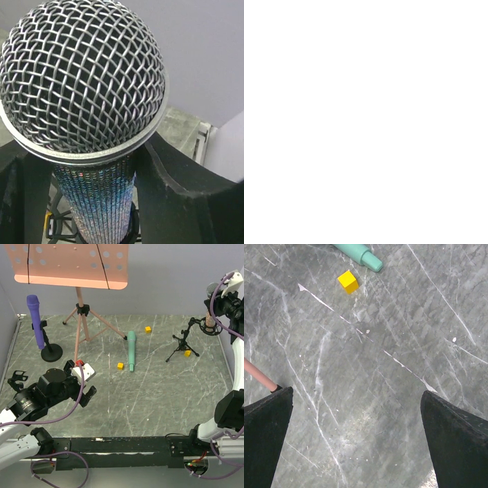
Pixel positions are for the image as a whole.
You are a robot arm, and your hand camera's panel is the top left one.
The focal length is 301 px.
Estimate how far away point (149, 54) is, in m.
0.079
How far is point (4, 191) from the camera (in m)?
0.070
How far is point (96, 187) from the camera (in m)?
0.104
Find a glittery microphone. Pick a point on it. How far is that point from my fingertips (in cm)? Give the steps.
Where the fingertips would meet: pixel (93, 124), depth ~ 14.9 cm
Glittery microphone: pixel (81, 74), depth ~ 7.1 cm
Forward = object depth - fingertip depth = 7.1 - 14.9 = -7.8 cm
Right of the fingertips ~ 0.0 cm
Down from the fingertips ~ -2.1 cm
Straight-line distance = sqrt(forward**2 + right**2 + down**2) = sqrt((-7.8)**2 + 0.0**2 + (-2.1)**2) = 8.1 cm
